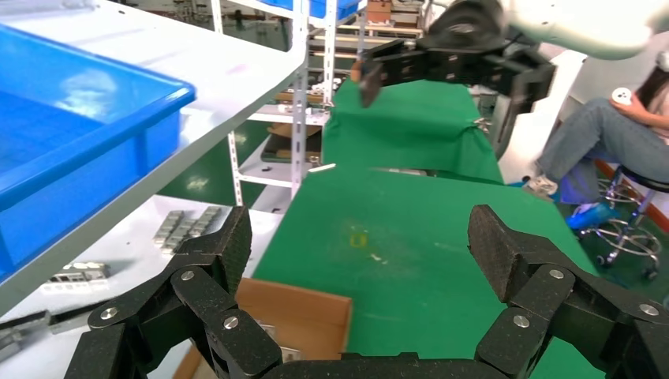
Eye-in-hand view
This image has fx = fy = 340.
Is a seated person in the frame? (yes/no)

Yes.

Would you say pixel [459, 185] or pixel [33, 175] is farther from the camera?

pixel [459, 185]

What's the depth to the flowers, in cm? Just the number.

Not in this picture.

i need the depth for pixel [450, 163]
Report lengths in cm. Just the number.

136.9

